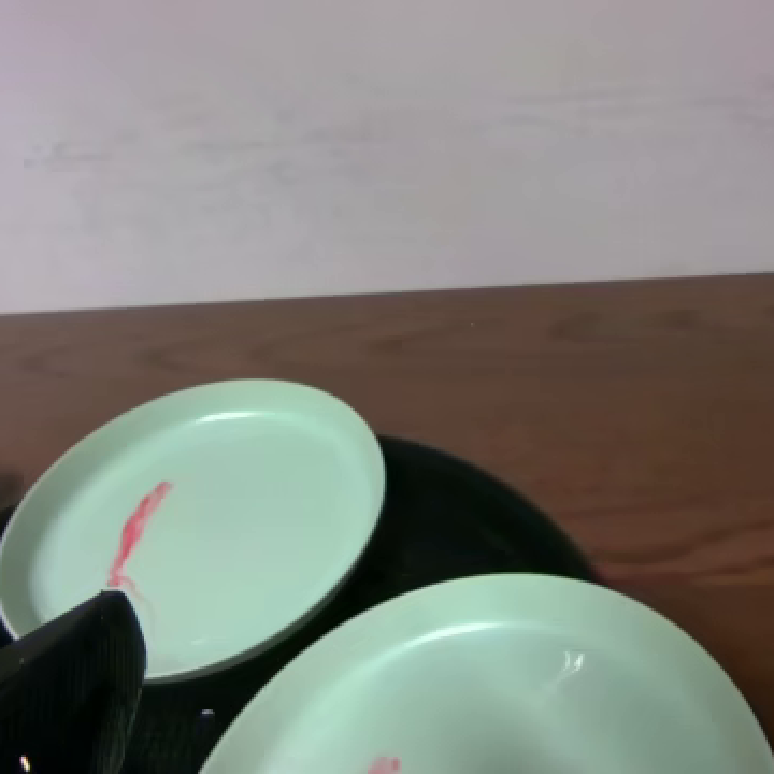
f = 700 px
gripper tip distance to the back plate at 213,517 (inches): 12
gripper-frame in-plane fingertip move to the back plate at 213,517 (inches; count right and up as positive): (-5, -5)
